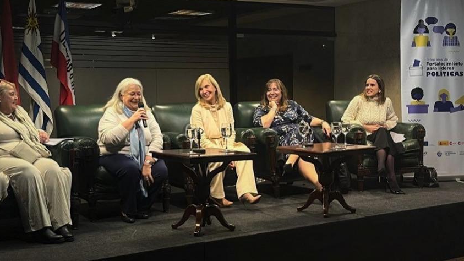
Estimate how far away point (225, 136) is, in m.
4.48
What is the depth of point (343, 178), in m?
5.65
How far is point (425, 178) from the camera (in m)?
5.95
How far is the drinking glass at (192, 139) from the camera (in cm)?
437.5
